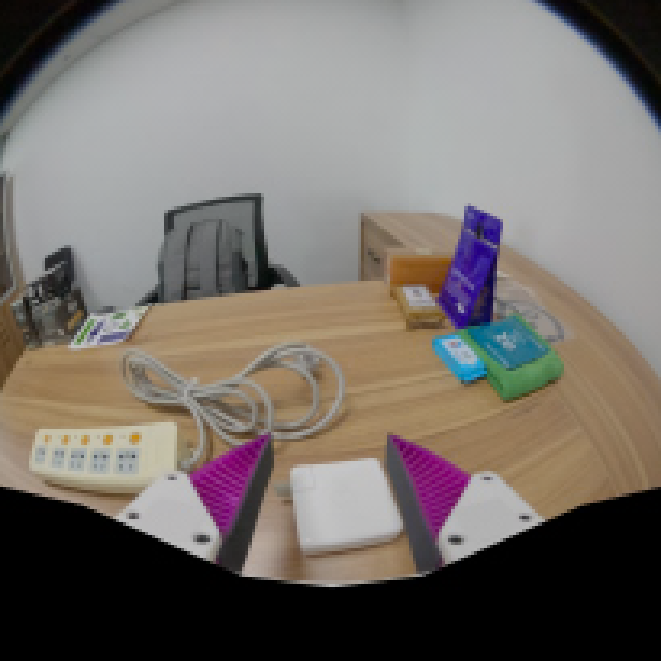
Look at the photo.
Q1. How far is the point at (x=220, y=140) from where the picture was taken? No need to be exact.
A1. ~118 cm

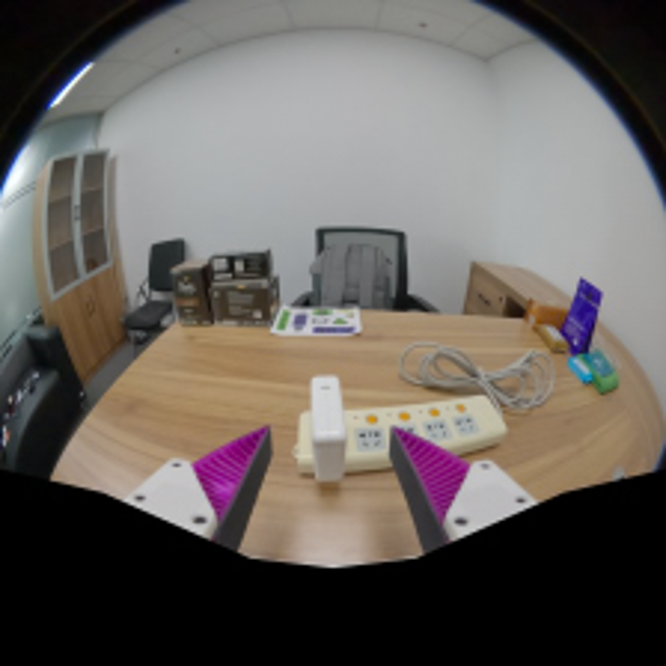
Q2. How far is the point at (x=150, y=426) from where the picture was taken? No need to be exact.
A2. ~29 cm

